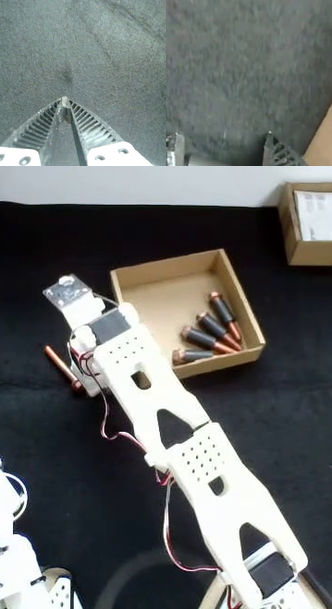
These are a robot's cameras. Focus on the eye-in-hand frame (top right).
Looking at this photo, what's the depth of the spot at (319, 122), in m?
0.147 m
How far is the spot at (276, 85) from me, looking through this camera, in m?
0.140 m
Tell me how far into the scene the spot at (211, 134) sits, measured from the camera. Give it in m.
0.141 m
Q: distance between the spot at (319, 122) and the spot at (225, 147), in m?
0.043 m
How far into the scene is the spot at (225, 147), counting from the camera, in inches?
5.7 in
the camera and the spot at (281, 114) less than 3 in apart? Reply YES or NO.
NO
